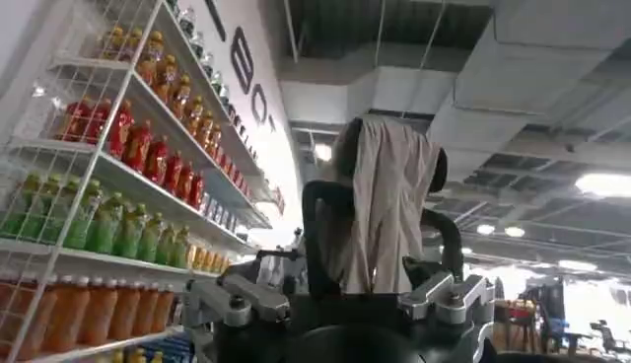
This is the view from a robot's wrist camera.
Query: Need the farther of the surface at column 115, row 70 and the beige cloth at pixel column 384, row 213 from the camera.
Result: It would be the surface at column 115, row 70.
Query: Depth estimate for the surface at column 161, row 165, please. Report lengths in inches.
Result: It's roughly 45.3 inches from the lens.
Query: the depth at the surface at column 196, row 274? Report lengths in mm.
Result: The camera is 1529 millimetres from the surface at column 196, row 274.
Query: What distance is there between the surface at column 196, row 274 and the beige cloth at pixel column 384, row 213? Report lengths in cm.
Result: Approximately 115.7 centimetres.
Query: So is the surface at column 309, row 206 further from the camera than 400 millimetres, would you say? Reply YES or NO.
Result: YES
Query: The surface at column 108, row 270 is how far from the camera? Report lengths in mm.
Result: 1036 millimetres or so.
